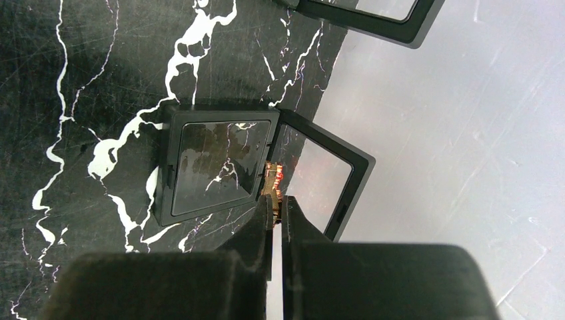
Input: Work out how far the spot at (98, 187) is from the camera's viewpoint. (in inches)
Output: 5.3 inches
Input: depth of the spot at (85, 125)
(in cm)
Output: 11.7 centimeters
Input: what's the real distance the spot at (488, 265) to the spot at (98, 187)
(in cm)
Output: 22.2 centimeters
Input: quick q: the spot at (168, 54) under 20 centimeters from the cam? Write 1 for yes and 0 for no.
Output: 1
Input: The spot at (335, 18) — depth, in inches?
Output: 5.3 inches
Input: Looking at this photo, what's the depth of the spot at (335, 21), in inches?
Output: 5.4 inches
